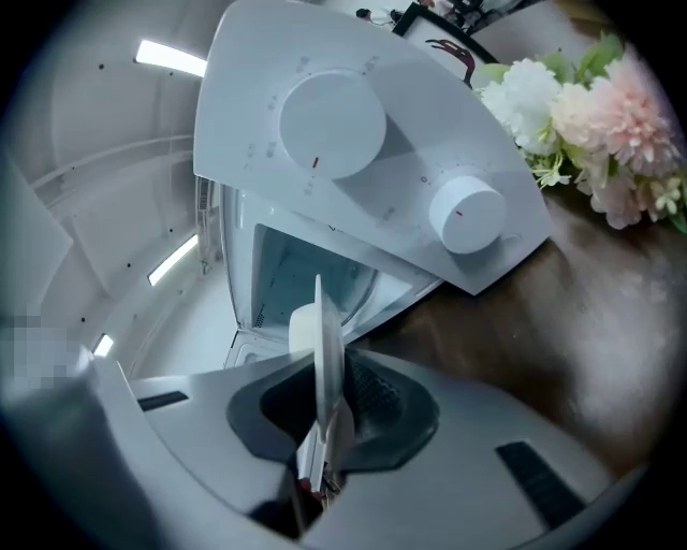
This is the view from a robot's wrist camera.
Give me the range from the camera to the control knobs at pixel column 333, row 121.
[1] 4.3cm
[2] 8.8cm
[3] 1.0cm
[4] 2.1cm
[1]
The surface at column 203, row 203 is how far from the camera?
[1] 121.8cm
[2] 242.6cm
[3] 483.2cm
[2]
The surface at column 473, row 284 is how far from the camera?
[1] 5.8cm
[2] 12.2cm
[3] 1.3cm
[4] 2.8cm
[2]
